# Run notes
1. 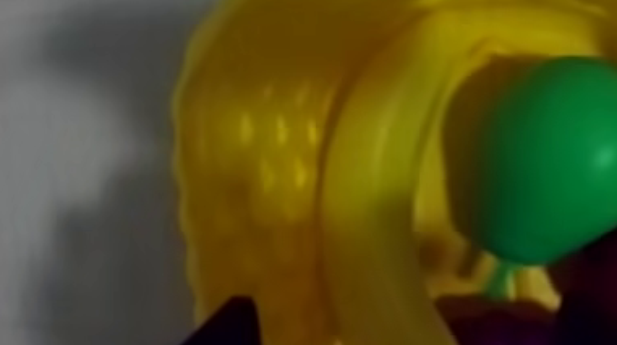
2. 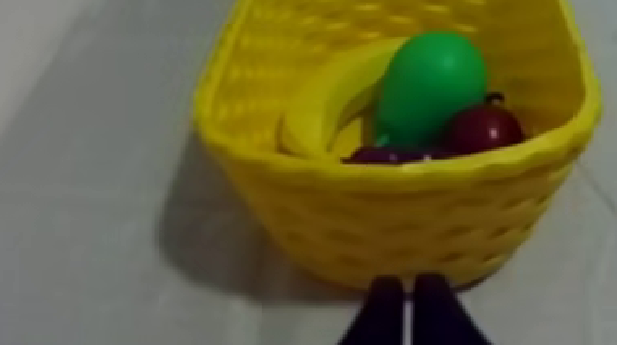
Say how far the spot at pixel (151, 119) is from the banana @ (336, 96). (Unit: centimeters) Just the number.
14.4
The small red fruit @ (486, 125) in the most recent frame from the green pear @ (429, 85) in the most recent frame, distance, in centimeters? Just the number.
4.1
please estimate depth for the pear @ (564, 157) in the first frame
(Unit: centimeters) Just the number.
20.7
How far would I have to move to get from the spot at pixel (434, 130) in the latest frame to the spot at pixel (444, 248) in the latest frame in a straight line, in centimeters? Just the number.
10.7
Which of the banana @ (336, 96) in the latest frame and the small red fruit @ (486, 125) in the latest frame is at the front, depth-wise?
small red fruit
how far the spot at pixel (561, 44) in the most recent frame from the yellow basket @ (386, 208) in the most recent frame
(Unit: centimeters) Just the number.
14.2
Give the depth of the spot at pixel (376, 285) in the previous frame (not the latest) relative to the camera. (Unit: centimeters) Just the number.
24.4
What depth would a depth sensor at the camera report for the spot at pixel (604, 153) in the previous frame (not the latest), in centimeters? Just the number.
20.4
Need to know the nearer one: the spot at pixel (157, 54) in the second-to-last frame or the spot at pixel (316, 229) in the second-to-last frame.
spot at pixel (316, 229) in the second-to-last frame
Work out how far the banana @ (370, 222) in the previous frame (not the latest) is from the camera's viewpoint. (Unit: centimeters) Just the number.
24.6
